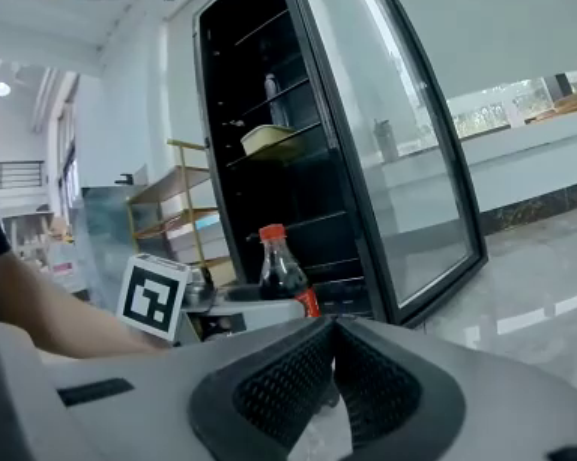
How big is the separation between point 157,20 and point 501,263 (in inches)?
123.05

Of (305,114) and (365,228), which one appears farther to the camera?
(305,114)

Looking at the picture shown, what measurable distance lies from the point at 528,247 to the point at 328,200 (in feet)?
2.097

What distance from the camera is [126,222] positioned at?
1.415 meters

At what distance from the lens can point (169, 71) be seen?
169.8 cm

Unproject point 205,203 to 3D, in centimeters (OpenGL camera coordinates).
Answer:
(-55.8, 17.1, -150.9)

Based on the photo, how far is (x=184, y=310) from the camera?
211mm

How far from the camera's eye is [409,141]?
43.0 centimetres

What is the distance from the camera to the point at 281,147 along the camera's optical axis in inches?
21.99

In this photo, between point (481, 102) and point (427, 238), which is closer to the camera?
point (427, 238)

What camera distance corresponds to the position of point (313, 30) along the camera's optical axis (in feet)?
1.091

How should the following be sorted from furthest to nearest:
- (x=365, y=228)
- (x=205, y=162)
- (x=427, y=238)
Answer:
(x=205, y=162) > (x=427, y=238) > (x=365, y=228)

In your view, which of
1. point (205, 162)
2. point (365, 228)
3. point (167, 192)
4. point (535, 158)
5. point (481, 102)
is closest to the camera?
point (365, 228)

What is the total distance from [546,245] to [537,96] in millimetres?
827

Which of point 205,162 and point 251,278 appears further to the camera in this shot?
point 205,162

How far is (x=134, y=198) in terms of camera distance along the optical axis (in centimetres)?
134.1

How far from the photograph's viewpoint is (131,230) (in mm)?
1428

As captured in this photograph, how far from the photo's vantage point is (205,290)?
26.3 centimetres

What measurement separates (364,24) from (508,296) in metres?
0.734

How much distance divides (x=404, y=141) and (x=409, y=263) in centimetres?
26.3

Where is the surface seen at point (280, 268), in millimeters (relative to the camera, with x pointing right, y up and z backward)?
(-10, -44, -267)

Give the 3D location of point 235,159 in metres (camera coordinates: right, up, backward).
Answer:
(-0.157, 0.198, -0.637)

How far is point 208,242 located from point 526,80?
2000mm
